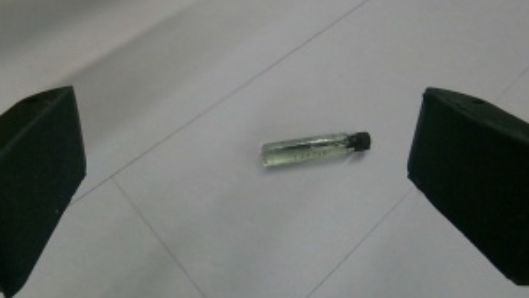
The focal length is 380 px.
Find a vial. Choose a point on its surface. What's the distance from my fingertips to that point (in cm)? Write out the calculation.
Where the fingertips would meet: pixel (239, 122), depth ≈ 10.8 cm
Vial: pixel (300, 150), depth ≈ 17.6 cm
Forward = object depth − fingertip depth = 17.6 − 10.8 = 6.8 cm
Right of the fingertips ≈ 3.1 cm
Down from the fingertips ≈ 1.0 cm
Straight-line distance = √(forward² + right² + down²) = √(6.8² + 3.1² + 1.0²) = 7.5 cm
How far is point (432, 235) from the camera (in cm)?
17.0
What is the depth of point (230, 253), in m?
0.160
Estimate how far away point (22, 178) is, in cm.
7.2
